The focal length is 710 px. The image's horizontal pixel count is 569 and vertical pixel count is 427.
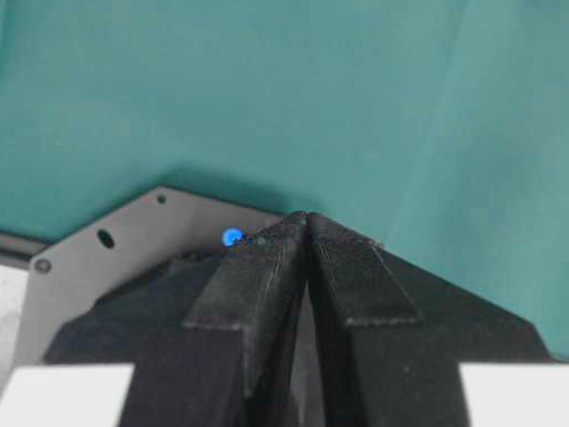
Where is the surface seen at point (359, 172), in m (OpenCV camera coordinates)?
(0.044, -0.024, 0.418)

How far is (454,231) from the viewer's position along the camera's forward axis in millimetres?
433

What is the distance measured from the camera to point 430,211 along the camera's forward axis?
0.428 m

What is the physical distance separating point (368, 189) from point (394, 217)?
24 mm

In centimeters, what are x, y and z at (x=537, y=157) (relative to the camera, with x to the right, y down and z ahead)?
(15.1, -3.4, 42.1)

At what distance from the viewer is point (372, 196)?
423mm

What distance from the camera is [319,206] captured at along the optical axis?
42.3 centimetres

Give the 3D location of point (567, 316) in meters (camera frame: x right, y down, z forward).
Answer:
(0.182, 0.066, 0.454)

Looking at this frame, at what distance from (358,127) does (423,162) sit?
0.146ft

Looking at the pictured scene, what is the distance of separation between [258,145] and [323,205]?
0.053 m

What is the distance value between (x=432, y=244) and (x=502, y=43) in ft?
0.410

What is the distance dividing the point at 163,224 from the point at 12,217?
0.089m

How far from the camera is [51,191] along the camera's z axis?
0.412 m

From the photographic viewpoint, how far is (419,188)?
16.65 inches

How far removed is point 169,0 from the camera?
38.3 cm

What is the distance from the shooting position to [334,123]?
40.8 cm

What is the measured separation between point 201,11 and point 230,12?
0.052ft

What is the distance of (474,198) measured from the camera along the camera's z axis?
427 millimetres
